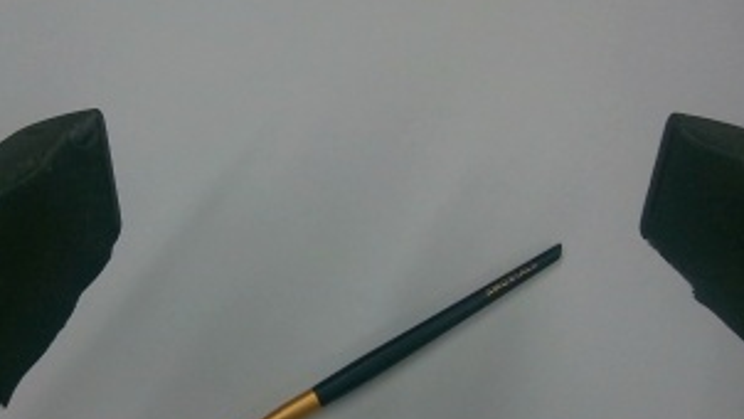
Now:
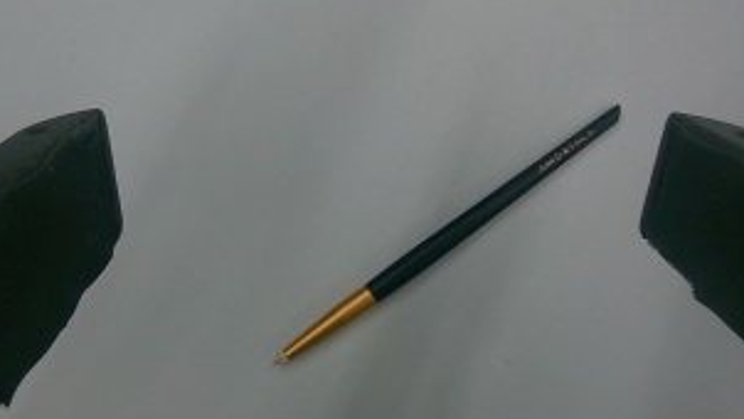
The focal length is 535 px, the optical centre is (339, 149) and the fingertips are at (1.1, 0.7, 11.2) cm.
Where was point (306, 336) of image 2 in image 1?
out of view
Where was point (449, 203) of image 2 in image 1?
[402, 317]
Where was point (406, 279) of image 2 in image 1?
[354, 385]
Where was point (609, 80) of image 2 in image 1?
[553, 219]
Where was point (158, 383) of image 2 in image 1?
out of view
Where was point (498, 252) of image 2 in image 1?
[447, 369]
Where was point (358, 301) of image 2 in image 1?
[302, 404]
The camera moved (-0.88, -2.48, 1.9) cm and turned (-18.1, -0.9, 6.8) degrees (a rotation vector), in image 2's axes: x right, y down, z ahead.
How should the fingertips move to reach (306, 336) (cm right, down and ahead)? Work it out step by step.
Same point in image 1: out of view, so can't triangulate
Depth by eye ≈ 18.0 cm
Right of the camera = (x - centre x) * depth / focal length = (306 - 339) * 18.0 / 535 = -1.1 cm
Down from the camera = (y - centre y) * depth / focal length = (336 - 149) * 18.0 / 535 = 6.3 cm
Offset = (right, down, depth) - fingertips = (-1.1, 6.3, 18.0) - (1.1, 0.7, 11.2) = (-2.2, 5.6, 6.8) cm
Between the fingers? no
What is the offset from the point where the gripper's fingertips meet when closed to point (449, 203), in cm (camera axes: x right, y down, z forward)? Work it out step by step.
Same point in image 1: (402, 317)
Lens distortion: small
Without the rotation = (402, 317) rotated by (18.1, 0.9, -6.8) degrees = (416, 135)
Parallax in y = 135 - 203 = -68 px
Pixels from centre = 135 - 149 = -14 px
Depth = (focal length * move down - pixels from centre * move ahead) / parallax = (535 * (-2.48) - (-14) * 1.9) / (-68) = (-1326.8 - (-26.6)) / (-68) = -1300.2 / (-68) = 19.1 cm
Right of the camera = (x - centre x) * depth / focal length = (449 - 339) * 19.1 / 535 = 3.9 cm
Down from the camera = (y - centre y) * depth / focal length = (203 - 149) * 19.1 / 535 = 1.9 cm
Offset = (right, down, depth) - fingertips = (3.9, 1.9, 19.1) - (1.1, 0.7, 11.2) = (2.8, 1.2, 7.9) cm
Between the fingers? no
